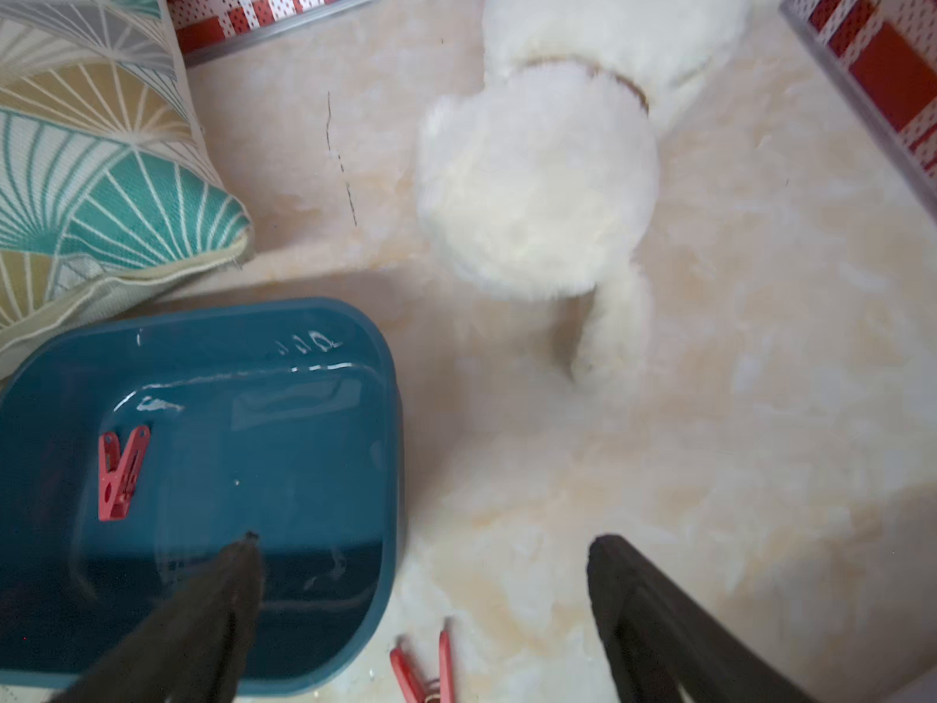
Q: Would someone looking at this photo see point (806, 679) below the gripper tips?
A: Yes.
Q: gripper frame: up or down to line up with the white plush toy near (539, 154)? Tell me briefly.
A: Shift up.
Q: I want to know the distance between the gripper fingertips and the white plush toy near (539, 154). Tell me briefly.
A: About 16.0 cm from the white plush toy.
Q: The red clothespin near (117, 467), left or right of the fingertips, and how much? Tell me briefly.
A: Roughly 20.9 cm left.
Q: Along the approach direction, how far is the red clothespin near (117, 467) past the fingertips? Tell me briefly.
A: Approx. 14.2 cm.
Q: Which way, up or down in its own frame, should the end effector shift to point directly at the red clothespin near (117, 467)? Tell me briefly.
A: Go down.
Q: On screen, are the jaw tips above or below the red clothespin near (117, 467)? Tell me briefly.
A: In the image, the jaw tips are below the red clothespin near (117, 467).
